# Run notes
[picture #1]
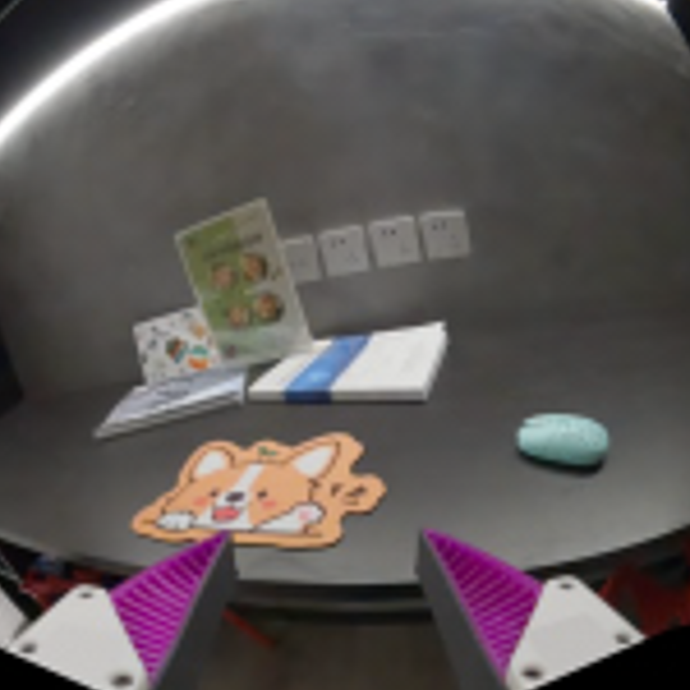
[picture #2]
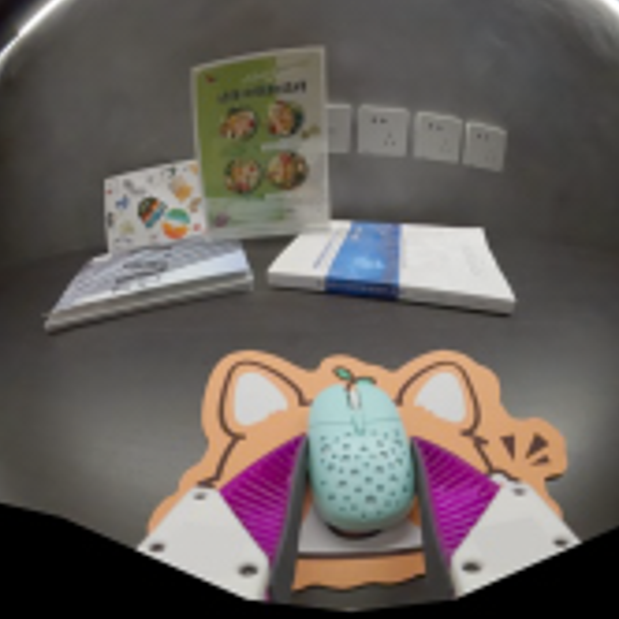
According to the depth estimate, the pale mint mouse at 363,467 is 0.137 m from the camera.
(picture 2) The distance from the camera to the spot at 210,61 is 0.434 m.
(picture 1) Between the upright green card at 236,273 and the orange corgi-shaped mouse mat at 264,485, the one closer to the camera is the orange corgi-shaped mouse mat.
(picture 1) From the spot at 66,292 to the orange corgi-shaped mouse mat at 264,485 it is 0.904 m.
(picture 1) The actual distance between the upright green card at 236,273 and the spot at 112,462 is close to 0.422 m.
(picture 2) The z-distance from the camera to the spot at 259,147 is 0.455 m.
